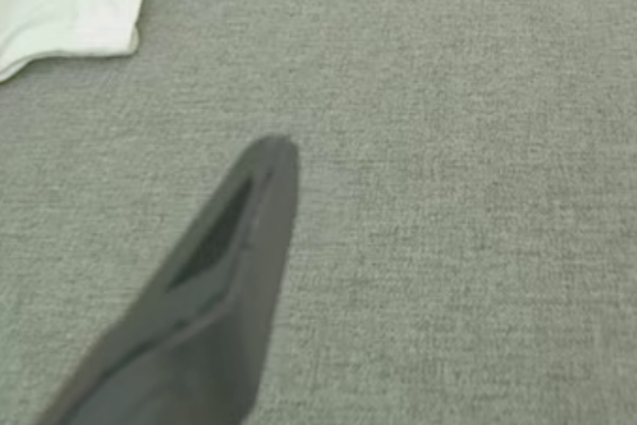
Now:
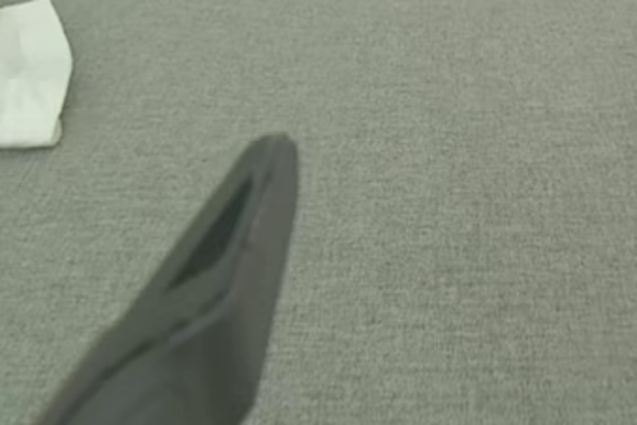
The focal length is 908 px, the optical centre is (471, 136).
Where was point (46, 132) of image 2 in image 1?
[122, 40]
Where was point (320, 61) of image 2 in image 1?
out of view
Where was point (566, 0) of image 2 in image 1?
out of view
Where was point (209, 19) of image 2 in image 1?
out of view
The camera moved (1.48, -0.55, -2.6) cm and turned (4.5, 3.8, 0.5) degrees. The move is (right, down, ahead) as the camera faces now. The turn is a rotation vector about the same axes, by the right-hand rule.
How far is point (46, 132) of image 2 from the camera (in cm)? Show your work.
In image 1: (122, 40)
Lens distortion: small
Without the rotation = (122, 40) rotated by (-4.5, -3.8, -0.5) degrees = (52, 113)
Shift in y = 113 - 132 = -19 px
Pixels from centre = 113 - 136 = -23 px
Depth = (focal length * move down - pixels from centre * move ahead) / shift = (908 * (-0.55) - (-23) * (-2.6)) / (-19) = (-499.4 - 59.8) / (-19) = -559.2 / (-19) = 29.4 cm
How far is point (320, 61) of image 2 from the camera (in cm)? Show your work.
In image 1: out of view, so can't triangulate
Estimated depth ≈ 34.6 cm
